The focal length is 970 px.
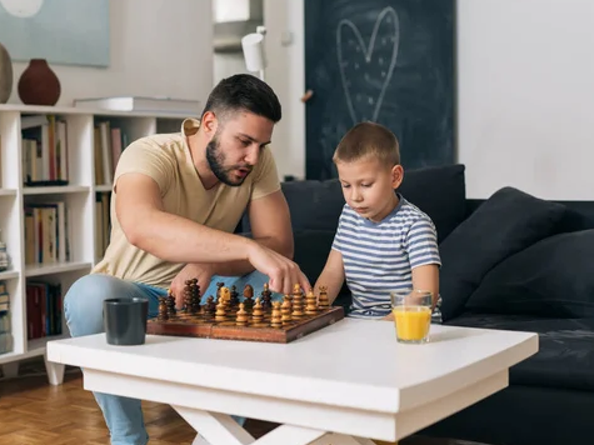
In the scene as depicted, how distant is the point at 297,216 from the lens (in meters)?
3.17

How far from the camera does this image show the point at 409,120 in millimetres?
4974

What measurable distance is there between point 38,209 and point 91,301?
5.17 ft

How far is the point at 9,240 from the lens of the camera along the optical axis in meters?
3.51

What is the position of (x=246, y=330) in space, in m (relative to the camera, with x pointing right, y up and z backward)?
(-0.09, -0.20, -1.75)

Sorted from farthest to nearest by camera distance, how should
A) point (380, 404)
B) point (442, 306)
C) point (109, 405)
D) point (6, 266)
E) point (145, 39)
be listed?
point (145, 39) → point (6, 266) → point (442, 306) → point (109, 405) → point (380, 404)

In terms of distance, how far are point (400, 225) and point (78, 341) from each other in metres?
0.91

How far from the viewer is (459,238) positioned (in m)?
2.99

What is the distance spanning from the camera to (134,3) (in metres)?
4.38

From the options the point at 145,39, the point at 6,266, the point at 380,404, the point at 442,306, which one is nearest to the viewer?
the point at 380,404

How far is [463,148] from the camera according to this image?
489 cm

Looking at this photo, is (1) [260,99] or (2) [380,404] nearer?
(2) [380,404]

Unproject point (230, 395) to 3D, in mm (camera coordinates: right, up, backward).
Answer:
(-109, -284, -1588)

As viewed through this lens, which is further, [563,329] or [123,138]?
[123,138]

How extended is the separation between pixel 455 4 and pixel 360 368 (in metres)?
3.69

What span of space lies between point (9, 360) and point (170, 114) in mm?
1237

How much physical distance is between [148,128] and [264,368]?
268cm

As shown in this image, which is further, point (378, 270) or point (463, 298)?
point (463, 298)

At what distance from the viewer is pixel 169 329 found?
1816mm

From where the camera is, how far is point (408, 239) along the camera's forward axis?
235 centimetres

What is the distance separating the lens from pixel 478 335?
1816 millimetres

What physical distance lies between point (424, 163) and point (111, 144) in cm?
171

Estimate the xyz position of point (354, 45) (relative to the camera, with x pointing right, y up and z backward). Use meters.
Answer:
(0.31, 0.94, -5.15)
